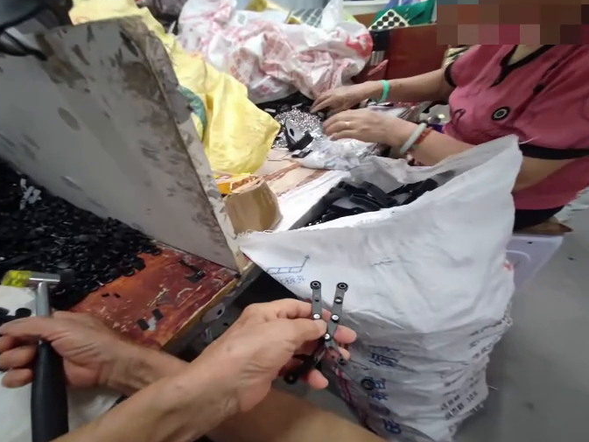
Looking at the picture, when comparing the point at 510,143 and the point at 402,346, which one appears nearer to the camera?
the point at 510,143

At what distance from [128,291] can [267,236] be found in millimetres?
207

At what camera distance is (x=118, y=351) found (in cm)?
20.4

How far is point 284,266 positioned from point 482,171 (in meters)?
0.267

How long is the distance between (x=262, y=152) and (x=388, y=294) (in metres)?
0.403

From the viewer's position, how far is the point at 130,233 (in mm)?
403

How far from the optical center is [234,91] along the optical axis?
2.192 feet

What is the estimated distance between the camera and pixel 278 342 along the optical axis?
0.164 meters

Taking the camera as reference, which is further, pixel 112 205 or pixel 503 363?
pixel 503 363

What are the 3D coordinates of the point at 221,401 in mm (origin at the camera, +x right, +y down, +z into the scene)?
(-42, 138, 140)

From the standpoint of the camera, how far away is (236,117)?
0.561 m

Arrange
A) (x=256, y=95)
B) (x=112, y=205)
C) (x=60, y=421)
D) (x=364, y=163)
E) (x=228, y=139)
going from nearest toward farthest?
(x=60, y=421), (x=112, y=205), (x=228, y=139), (x=364, y=163), (x=256, y=95)

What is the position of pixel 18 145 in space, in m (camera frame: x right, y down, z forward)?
(-0.410, -0.149, 0.374)

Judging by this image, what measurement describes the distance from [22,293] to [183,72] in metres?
0.559

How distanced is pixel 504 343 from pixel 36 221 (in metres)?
1.358

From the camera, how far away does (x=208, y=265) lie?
0.358 metres

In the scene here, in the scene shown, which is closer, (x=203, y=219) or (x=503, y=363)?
(x=203, y=219)

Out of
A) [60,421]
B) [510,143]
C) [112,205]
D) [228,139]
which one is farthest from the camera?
[228,139]

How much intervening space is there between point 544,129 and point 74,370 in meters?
0.708

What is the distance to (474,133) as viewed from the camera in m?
0.591

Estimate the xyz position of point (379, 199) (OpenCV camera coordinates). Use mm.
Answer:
(131, -42, 454)

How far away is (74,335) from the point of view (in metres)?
0.200

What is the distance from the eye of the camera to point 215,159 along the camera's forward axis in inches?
20.53
